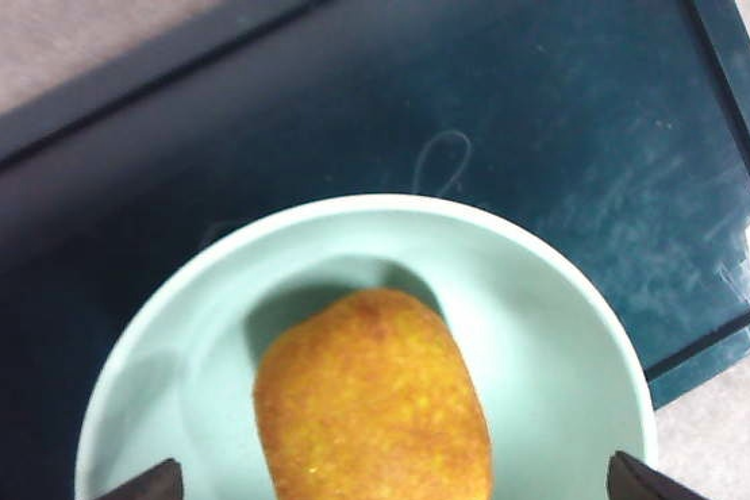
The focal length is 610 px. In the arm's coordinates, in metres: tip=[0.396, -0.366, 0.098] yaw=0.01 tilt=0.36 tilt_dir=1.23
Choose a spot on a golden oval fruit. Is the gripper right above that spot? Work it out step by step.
Golden oval fruit: pixel (370, 433)
Spot straight below the gripper: (391, 451)
Error right in the image ≈ -0.005 m
Error up in the image ≈ 0.005 m
Image right, in the arm's axes = (cos(yaw), sin(yaw)) = (cos(0.01), sin(0.01)) = (1.000, 0.010)
Image up, in the arm's axes = (-sin(yaw), cos(yaw)) = (-0.010, 1.000)
Move = error right · image right + error up · image up = -0.005 · (1.000, 0.010) + 0.005 · (-0.010, 1.000) = (-0.005, 0.005) m
Goal = tip + move = (0.396, -0.366) + (-0.005, 0.005) = (0.391, -0.361) m
Distance to move = √((-0.005)² + 0.005²) = 0.007 m
Lined up (within 0.02 m)? 0.007 < 0.02, so yes
